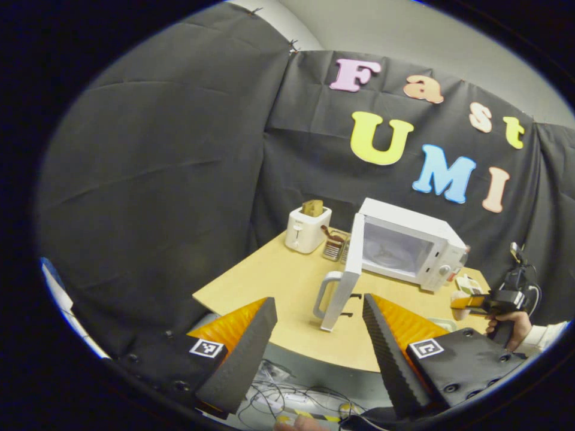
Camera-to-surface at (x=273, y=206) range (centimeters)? Depth: 125.7cm.
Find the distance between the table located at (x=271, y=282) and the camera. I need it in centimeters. The camera is 61.1cm from the table located at (x=271, y=282).
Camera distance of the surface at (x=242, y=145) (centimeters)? Looks like 95.7cm.
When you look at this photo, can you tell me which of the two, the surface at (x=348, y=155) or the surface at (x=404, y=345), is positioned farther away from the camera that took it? Probably the surface at (x=348, y=155).
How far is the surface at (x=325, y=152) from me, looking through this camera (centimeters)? Depth: 103.5cm.
